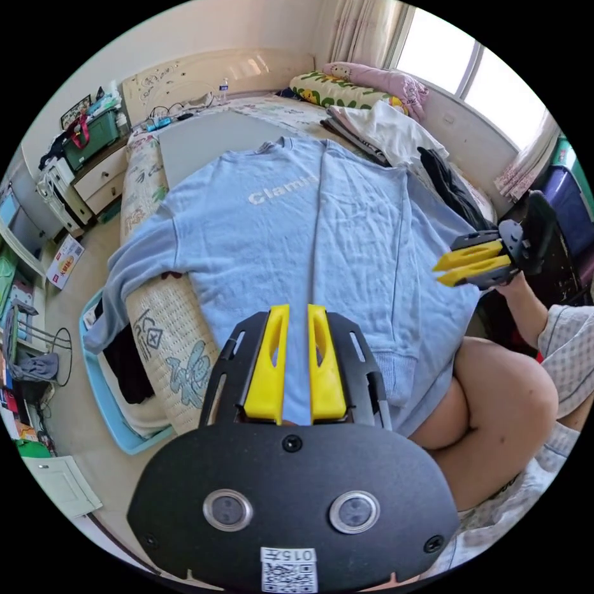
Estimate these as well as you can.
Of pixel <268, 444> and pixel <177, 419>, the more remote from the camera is pixel <177, 419>.
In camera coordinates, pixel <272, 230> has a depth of 279 millimeters.
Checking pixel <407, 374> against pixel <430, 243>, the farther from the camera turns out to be pixel <430, 243>.
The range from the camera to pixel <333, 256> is 269 millimeters.
